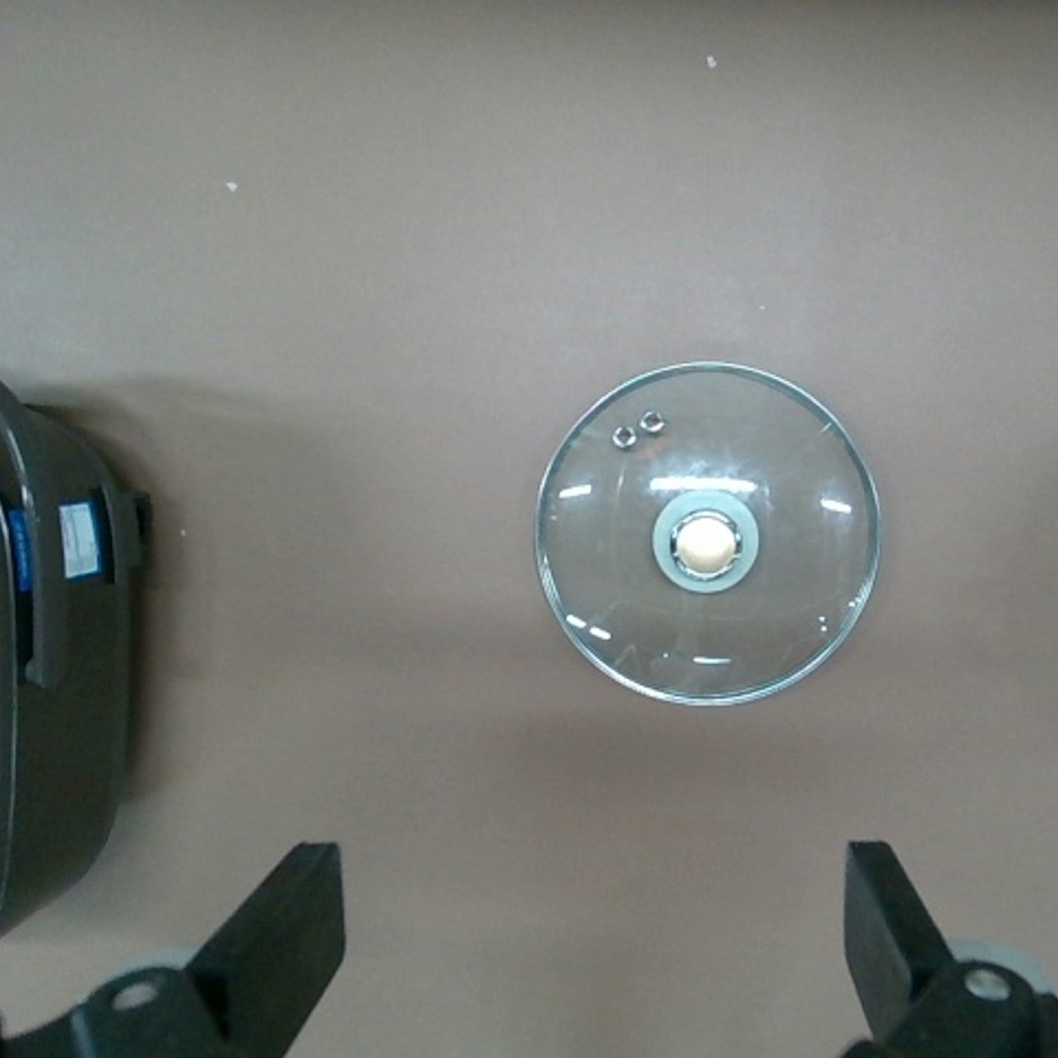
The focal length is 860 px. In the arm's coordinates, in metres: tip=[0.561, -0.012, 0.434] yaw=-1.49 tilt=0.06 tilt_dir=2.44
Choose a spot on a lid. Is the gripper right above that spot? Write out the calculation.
Lid: pixel (710, 505)
Going straight down, the gripper lands at: (663, 548)
Gap right in the picture ≈ 0.032 m
Gap up in the picture ≈ 0.028 m
Picture right, in the arm's axes = (cos(yaw), sin(yaw)) = (cos(-1.49), sin(-1.49)) = (0.081, -0.997)
Picture up, in the arm's axes = (-sin(yaw), cos(yaw)) = (0.997, 0.081)
Move = gap right * picture right + gap up * picture up = 0.032 * (0.081, -0.997) + 0.028 * (0.997, 0.081) = (0.031, -0.030) m
New position = tip + move = (0.561, -0.012) + (0.031, -0.030) = (0.592, -0.042) m
Length of the move = sqrt(0.031^2 + (-0.030)^2) = 0.043 m
Lined up (within 0.02 m)? 0.043 >= 0.02, so no
